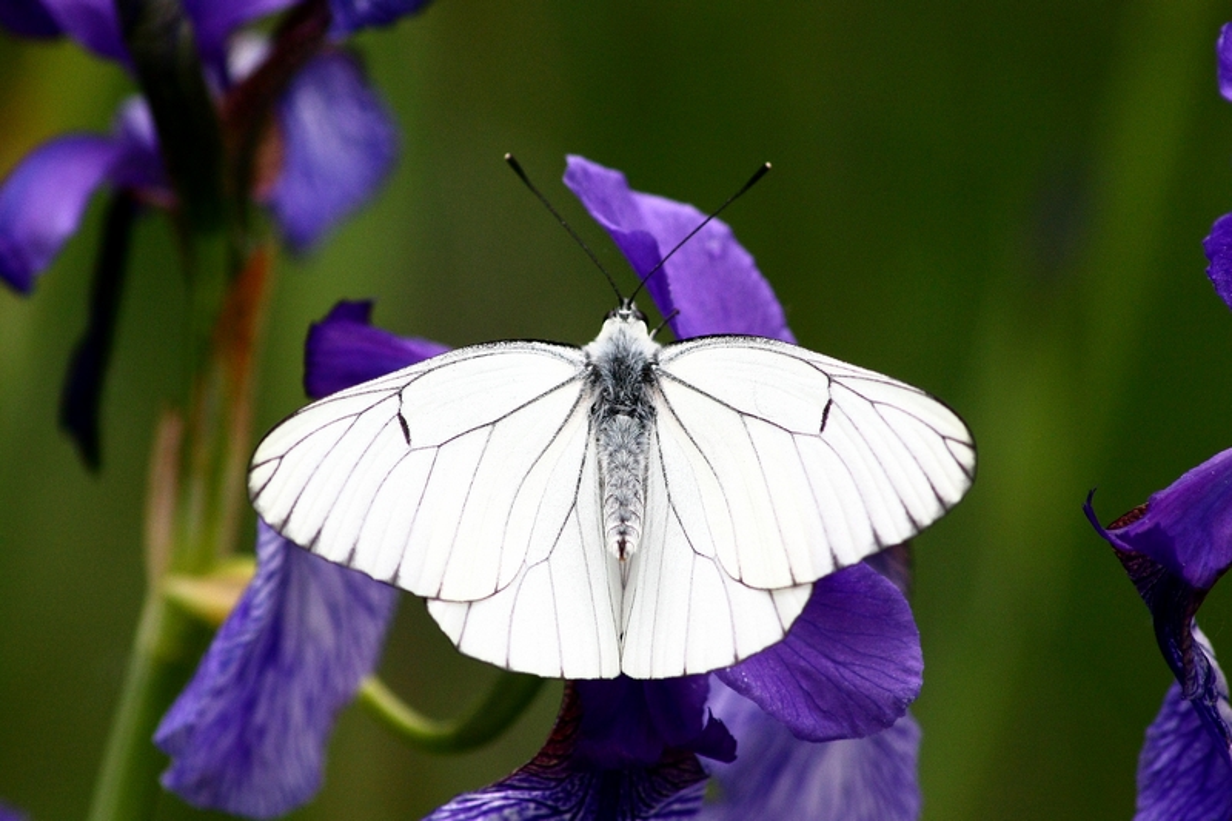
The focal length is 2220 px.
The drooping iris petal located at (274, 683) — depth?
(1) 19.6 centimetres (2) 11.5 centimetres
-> (1) 19.6 centimetres
